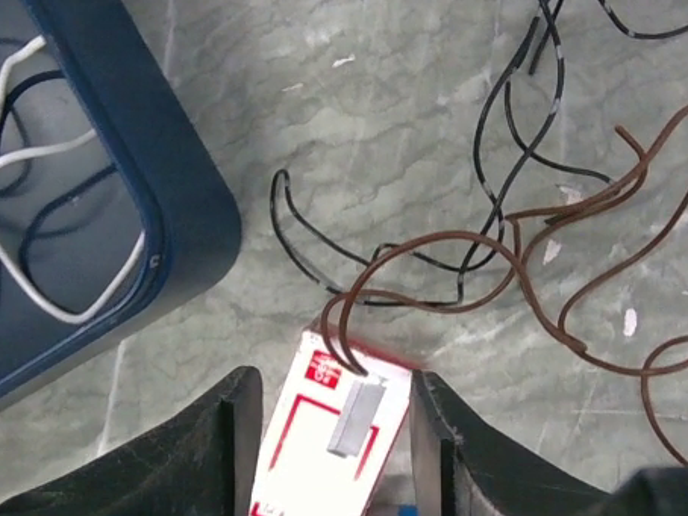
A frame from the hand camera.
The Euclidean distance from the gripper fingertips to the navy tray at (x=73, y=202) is one hundred nineteen millimetres.
